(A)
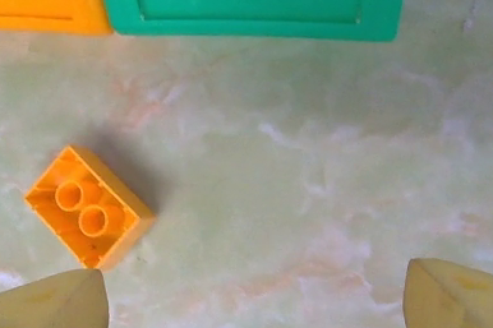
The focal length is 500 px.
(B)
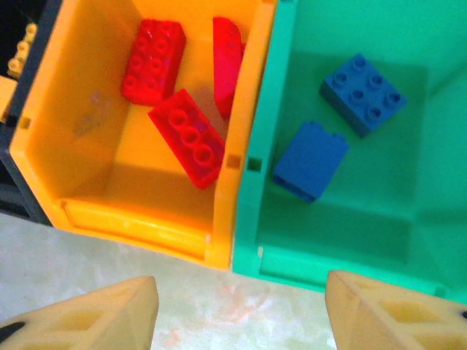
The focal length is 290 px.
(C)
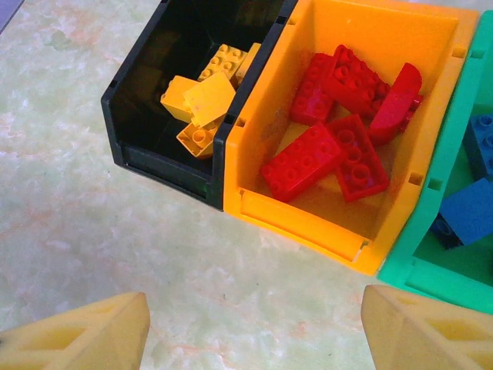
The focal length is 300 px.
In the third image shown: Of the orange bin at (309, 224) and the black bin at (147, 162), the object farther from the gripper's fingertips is the black bin.
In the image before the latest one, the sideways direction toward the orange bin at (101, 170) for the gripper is left.
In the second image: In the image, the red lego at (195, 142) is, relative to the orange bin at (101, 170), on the right.
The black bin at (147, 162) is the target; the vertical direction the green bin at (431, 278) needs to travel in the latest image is up.
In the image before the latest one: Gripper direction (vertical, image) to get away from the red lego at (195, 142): down.
